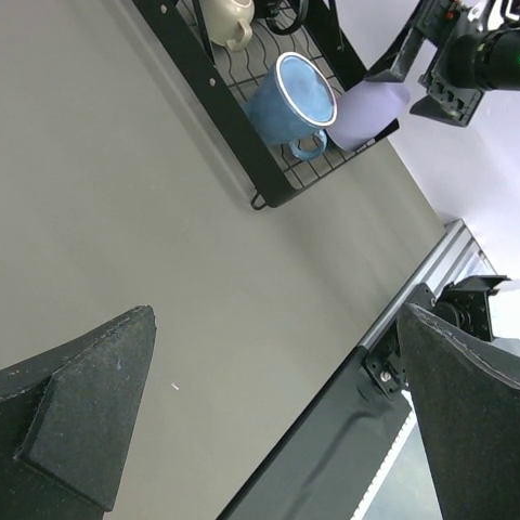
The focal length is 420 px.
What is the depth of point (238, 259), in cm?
48.9
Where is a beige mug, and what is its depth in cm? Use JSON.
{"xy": [226, 16], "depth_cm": 50.9}
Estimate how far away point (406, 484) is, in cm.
52.7
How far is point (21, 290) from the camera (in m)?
0.353
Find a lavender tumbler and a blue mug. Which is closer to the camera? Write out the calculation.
Lavender tumbler: at (371, 105), depth ≈ 56.1 cm
Blue mug: at (291, 107), depth ≈ 45.9 cm
Comparison: 45.9 < 56.1
Closer: blue mug
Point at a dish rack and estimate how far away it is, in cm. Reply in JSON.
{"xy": [323, 43], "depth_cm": 67.1}
